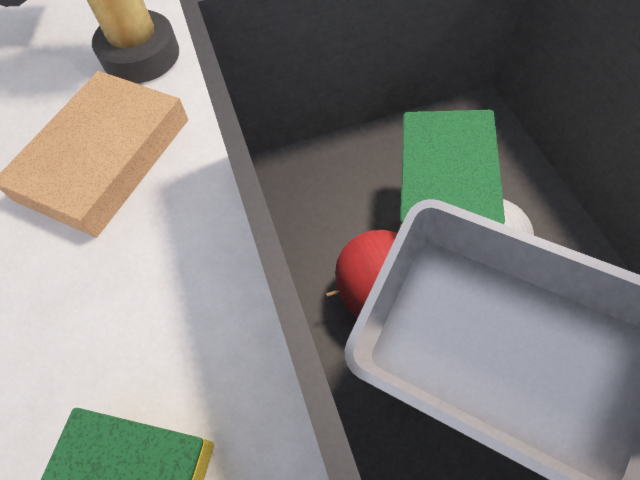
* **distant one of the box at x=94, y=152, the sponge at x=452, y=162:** The box
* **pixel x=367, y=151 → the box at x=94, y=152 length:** 0.261 m
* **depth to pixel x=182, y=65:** 0.526 m
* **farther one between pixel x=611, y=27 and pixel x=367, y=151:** Pixel x=367, y=151
